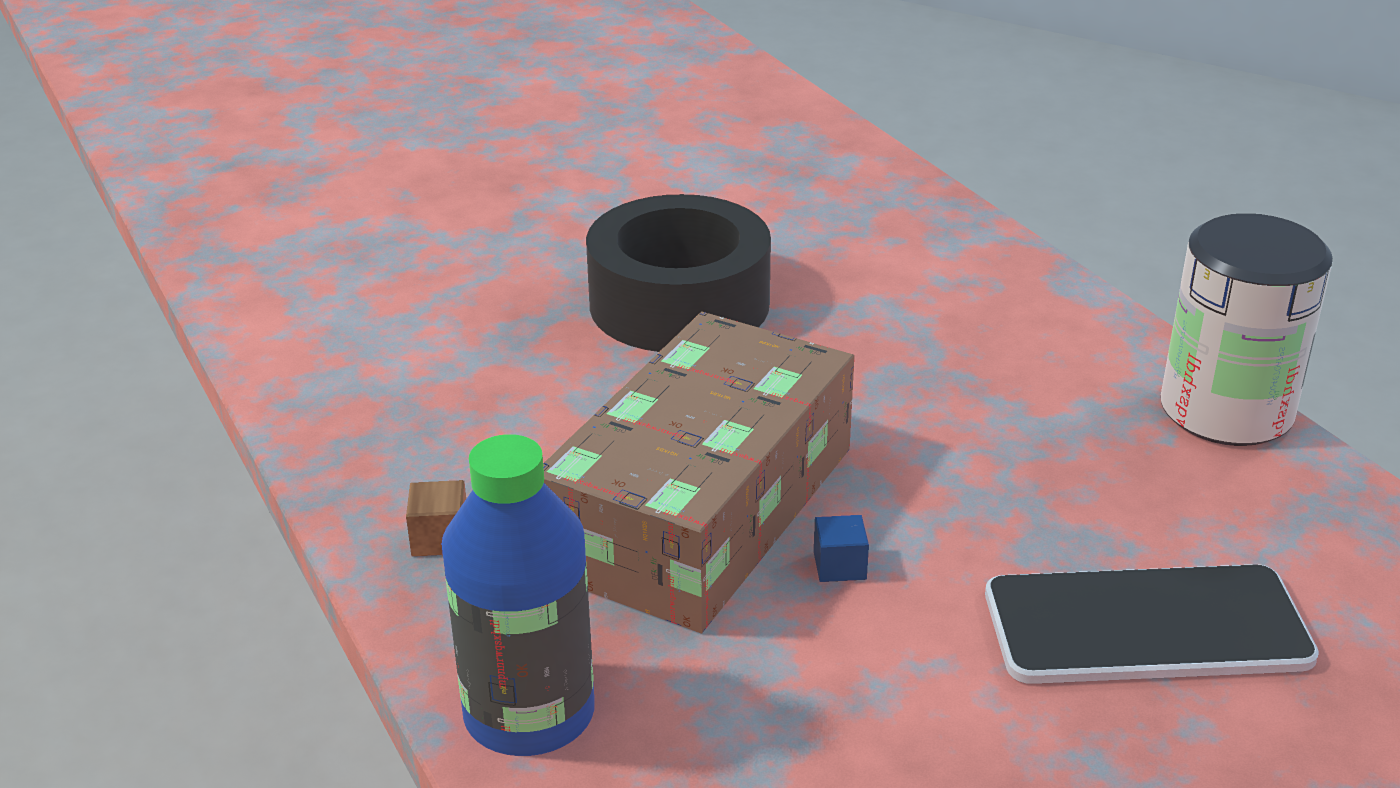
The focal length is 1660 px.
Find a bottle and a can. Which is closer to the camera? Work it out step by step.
Bottle: pixel (519, 604), depth ≈ 68.4 cm
Can: pixel (1244, 328), depth ≈ 87.4 cm
Compare the depths: 68.4 < 87.4
Answer: bottle
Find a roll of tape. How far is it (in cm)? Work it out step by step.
Position in the image: (676, 241)
Opposite edges: (588, 277), (769, 267)
Size in pixels = √((769 - 588)² + (277 - 267)²) = 181 px
Physical size ≈ 10.9 cm
Distance from the camera = focal length · physical size / size in pixels = 1660 · 10.9 / 181 = 100.0 cm
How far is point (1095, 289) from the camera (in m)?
1.060
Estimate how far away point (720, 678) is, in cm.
77.3
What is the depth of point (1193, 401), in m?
0.914
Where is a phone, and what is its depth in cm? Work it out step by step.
Position in the image: (1148, 624)
Opposite edges: (995, 630), (1300, 616)
Size in pixels = √((1300 - 995)² + (630 - 616)²) = 305 px
Physical size ≈ 14.6 cm
Distance from the camera = focal length · physical size / size in pixels = 1660 · 14.6 / 305 = 79.5 cm
